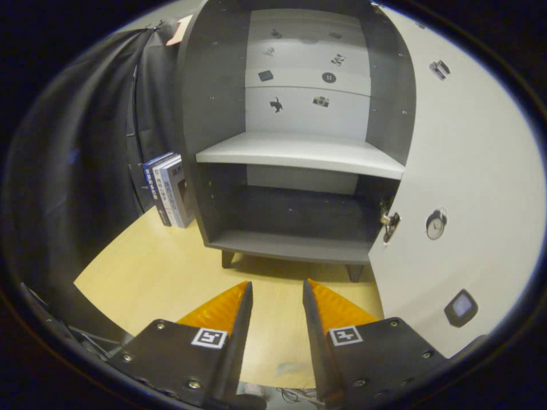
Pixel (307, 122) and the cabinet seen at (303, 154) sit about 255 mm from each other.
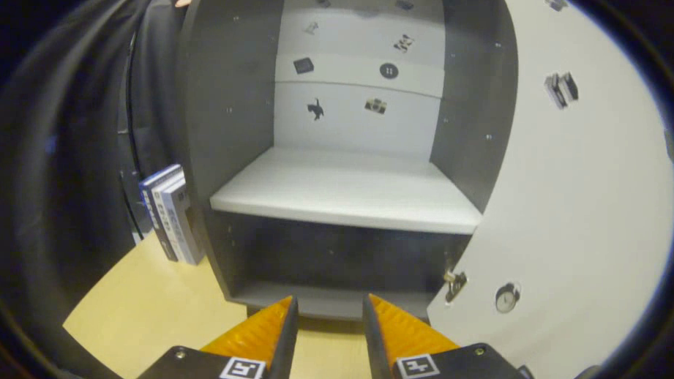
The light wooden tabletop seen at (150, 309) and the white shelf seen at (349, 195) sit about 519 mm from each other.
